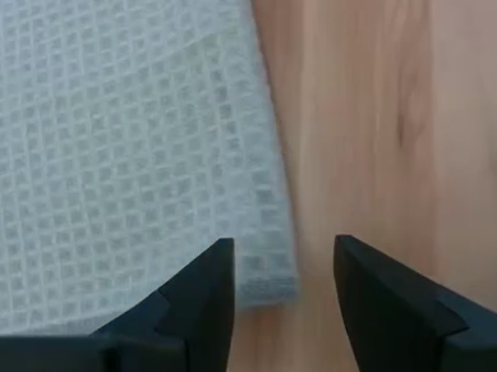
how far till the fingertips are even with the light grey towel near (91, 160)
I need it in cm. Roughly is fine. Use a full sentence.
The light grey towel lies ahead of the gripper tips, along the gripper axis, by 6 centimetres.
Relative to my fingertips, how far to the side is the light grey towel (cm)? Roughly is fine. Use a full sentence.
The left-right offset of the light grey towel with respect to the end effector is 7 centimetres to the left.
